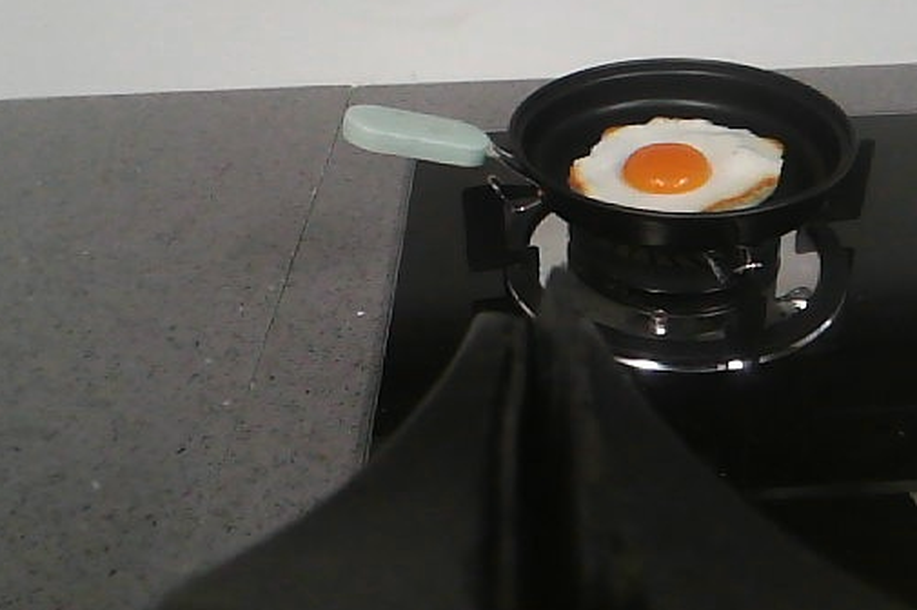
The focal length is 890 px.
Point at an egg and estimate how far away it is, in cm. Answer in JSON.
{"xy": [672, 166], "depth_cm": 42.1}
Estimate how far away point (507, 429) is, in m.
0.09
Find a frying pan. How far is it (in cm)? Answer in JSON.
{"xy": [554, 126], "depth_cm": 47.7}
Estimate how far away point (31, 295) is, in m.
0.48
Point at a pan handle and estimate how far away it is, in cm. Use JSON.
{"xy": [382, 129], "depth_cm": 37.8}
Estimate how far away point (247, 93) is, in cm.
70.3
